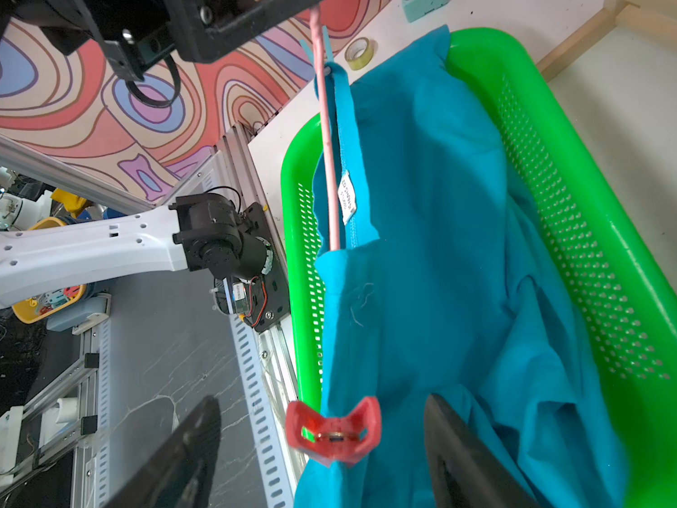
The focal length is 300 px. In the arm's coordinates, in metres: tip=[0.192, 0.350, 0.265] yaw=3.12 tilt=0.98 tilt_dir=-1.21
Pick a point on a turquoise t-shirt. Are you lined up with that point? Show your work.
Turquoise t-shirt: at (444, 249)
Where the gripper would land if lowered straight down: (371, 408)
Gap right in the picture: about 0.015 m
Gap up in the picture: about 0.116 m
Picture right, in the arm's axes = (cos(yaw), sin(yaw)) = (cos(3.12), sin(3.12)) = (-1.000, 0.022)
Picture up, in the arm's axes = (-sin(yaw), cos(yaw)) = (-0.022, -1.000)
Move = gap right * picture right + gap up * picture up = 0.015 * (-1.000, 0.022) + 0.116 * (-0.022, -1.000) = (-0.018, -0.116) m
Goal = tip + move = (0.192, 0.350) + (-0.018, -0.116) = (0.174, 0.234) m
Length of the move = sqrt((-0.018)^2 + (-0.116)^2) = 0.117 m
Lined up (within 0.02 m)? 0.117 >= 0.02, so no
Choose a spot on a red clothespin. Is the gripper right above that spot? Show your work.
Red clothespin: at (332, 432)
Where the gripper would land if lowered straight down: (371, 408)
Gap right in the picture: about -0.016 m
Gap up in the picture: about -0.008 m
Picture right, in the arm's axes = (cos(yaw), sin(yaw)) = (cos(3.12), sin(3.12)) = (-1.000, 0.022)
Picture up, in the arm's axes = (-sin(yaw), cos(yaw)) = (-0.022, -1.000)
Move = gap right * picture right + gap up * picture up = -0.016 * (-1.000, 0.022) + (-0.008) * (-0.022, -1.000) = (0.016, 0.008) m
Goal = tip + move = (0.192, 0.350) + (0.016, 0.008) = (0.208, 0.358) m
Length of the move = sqrt(0.016^2 + 0.008^2) = 0.018 m
Lined up (within 0.02 m)? 0.018 < 0.02, so yes
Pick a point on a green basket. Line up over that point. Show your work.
Green basket: at (655, 296)
Where the gripper would land if lowered straight down: (371, 408)
Gap right in the picture: about 0.131 m
Gap up in the picture: about 0.053 m
Picture right, in the arm's axes = (cos(yaw), sin(yaw)) = (cos(3.12), sin(3.12)) = (-1.000, 0.022)
Picture up, in the arm's axes = (-sin(yaw), cos(yaw)) = (-0.022, -1.000)
Move = gap right * picture right + gap up * picture up = 0.131 * (-1.000, 0.022) + 0.053 * (-0.022, -1.000) = (-0.132, -0.050) m
Goal = tip + move = (0.192, 0.350) + (-0.132, -0.050) = (0.060, 0.300) m
Length of the move = sqrt((-0.132)^2 + (-0.050)^2) = 0.141 m
Already lined up (within 0.02 m)? 0.141 >= 0.02, so no
